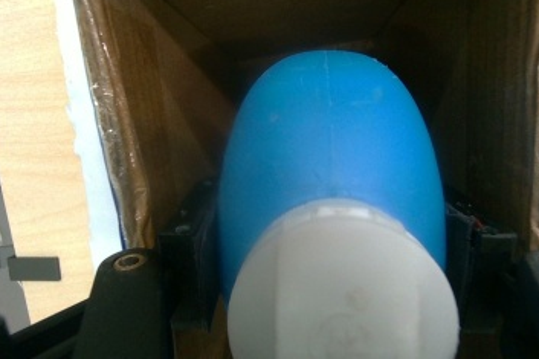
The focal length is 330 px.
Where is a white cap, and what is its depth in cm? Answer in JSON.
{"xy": [342, 294], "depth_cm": 5.4}
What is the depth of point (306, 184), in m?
0.068
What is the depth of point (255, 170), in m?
0.073
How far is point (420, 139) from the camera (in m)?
0.076
